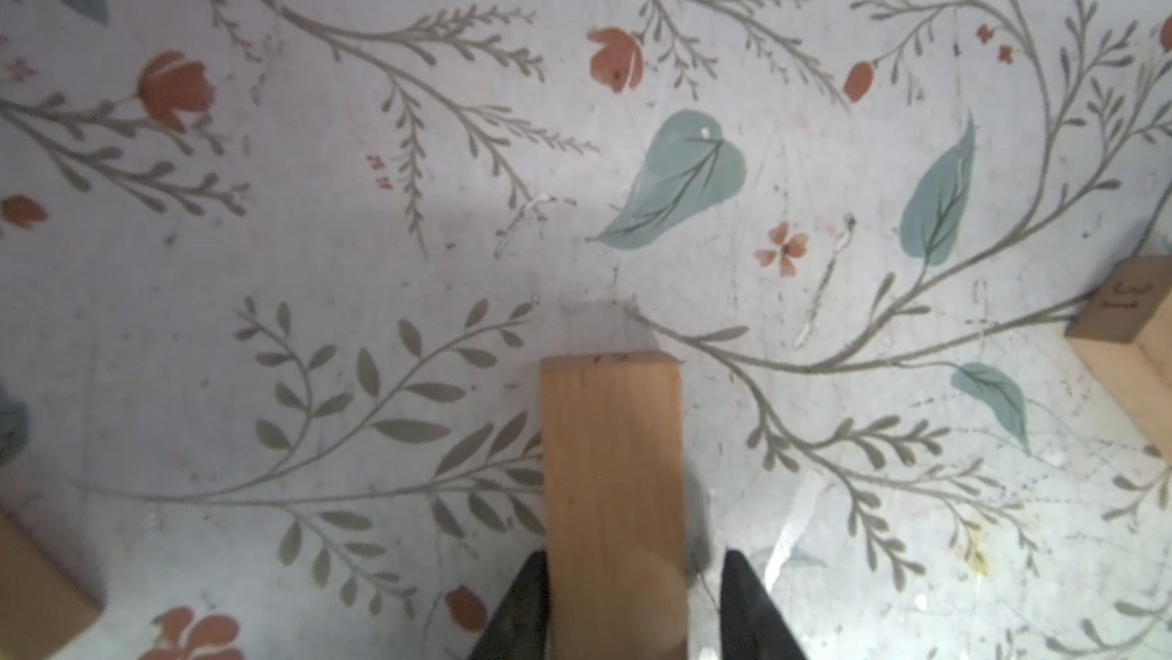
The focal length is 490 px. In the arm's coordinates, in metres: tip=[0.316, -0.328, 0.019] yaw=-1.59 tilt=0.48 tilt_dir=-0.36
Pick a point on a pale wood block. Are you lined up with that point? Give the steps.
Pale wood block: at (613, 469)
Spot straight below the gripper: (631, 585)
Gap right in the picture ≈ -0.004 m
Gap up in the picture ≈ 0.024 m
Picture right, in the arm's axes = (cos(yaw), sin(yaw)) = (cos(-1.59), sin(-1.59)) = (-0.019, -1.000)
Picture up, in the arm's axes = (-sin(yaw), cos(yaw)) = (1.000, -0.019)
Move = gap right × picture right + gap up × picture up = -0.004 × (-0.019, -1.000) + 0.024 × (1.000, -0.019) = (0.024, 0.004) m
New position = tip + move = (0.316, -0.328) + (0.024, 0.004) = (0.340, -0.324) m
Distance to move = √(0.024² + 0.004²) = 0.024 m
Lined up (within 0.02 m)? 0.024 ≥ 0.02, so no
